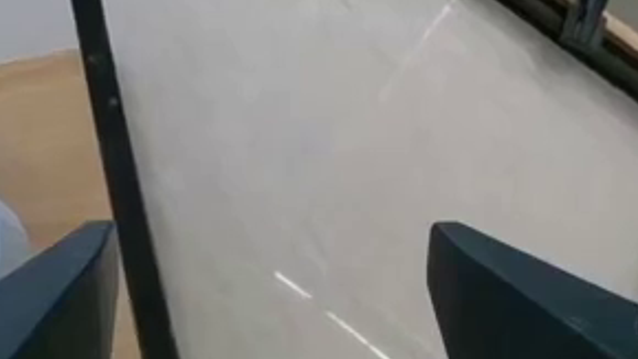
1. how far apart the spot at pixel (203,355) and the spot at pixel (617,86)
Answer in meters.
0.322
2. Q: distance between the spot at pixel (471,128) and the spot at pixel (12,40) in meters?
0.303
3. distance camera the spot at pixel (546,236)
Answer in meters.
0.472
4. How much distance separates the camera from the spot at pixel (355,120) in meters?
0.466
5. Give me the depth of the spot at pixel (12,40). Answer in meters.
0.436
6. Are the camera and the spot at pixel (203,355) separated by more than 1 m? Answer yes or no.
no
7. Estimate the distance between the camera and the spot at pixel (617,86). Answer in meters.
0.500
